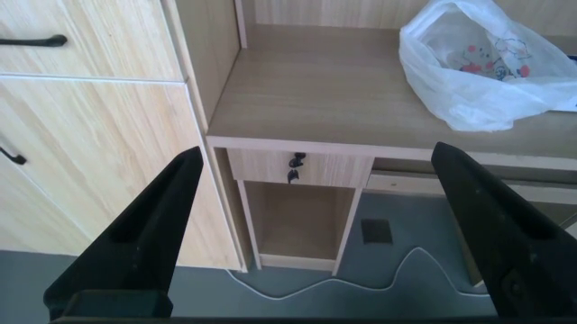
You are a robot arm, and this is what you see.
Q1. Now find how far the spot at pixel 305,271 is from the spot at pixel 297,88. In centimetres, please.
A1. 64.9 cm

Q2. depth from camera for the spot at pixel 96,284
In centimetres, please.
A2. 7.2 cm

Q3. what is distance between the spot at pixel 330,142 and the spot at pixel 321,213
In centimetres, please.
A3. 54.9 cm

Q4. Find the distance between the spot at pixel 330,142 and the camera. In centimetres, please.
A4. 50.7 cm

Q5. Order the spot at pixel 321,213 and the spot at pixel 437,119 by distance to the camera: which is closest?
A5. the spot at pixel 437,119

Q6. Hey, which is nearer the camera, the spot at pixel 305,271 or the spot at pixel 264,127?
A6. the spot at pixel 264,127

Q7. Can you tell how far the spot at pixel 297,88 is from the camera? In centimetres, please.
A7. 60.4 cm

